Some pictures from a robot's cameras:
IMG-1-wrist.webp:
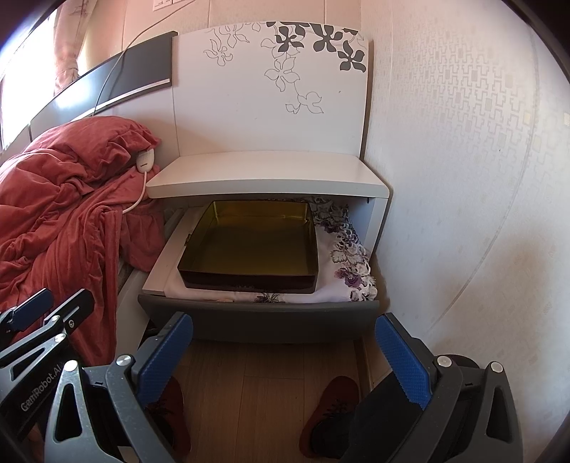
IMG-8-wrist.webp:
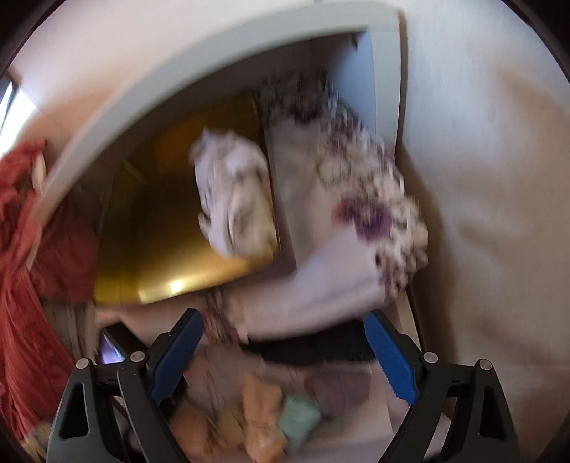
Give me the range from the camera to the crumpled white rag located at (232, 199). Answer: 176 millimetres
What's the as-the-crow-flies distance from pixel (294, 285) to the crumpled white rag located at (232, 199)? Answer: 101 millimetres
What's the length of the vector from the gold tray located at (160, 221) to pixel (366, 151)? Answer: 319 millimetres
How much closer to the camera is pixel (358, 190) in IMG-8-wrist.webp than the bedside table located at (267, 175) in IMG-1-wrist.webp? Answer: 254 millimetres
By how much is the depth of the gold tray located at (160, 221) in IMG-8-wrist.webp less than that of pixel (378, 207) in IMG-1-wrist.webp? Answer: 168 millimetres
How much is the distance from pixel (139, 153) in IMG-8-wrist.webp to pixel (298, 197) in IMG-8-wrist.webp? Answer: 323 millimetres
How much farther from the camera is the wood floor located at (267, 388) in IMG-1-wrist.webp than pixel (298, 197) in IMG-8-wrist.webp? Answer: 267 millimetres
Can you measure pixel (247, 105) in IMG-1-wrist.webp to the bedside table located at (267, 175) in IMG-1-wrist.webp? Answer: 283 millimetres
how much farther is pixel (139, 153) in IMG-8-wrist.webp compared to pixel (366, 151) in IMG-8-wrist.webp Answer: 95 millimetres
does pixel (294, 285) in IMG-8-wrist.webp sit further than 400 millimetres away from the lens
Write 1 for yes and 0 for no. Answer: 0
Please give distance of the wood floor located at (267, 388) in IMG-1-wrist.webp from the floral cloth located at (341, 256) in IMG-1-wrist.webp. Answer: 416 millimetres
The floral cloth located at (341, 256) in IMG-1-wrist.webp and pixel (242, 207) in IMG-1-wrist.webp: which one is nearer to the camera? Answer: the floral cloth located at (341, 256) in IMG-1-wrist.webp
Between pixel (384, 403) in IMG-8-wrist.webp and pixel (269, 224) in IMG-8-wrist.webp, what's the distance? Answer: 298 millimetres
